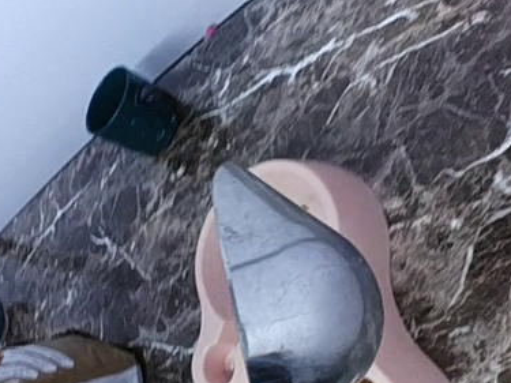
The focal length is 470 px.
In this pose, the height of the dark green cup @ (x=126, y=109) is 0.086 m.
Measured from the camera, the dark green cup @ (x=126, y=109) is 0.496 m away.
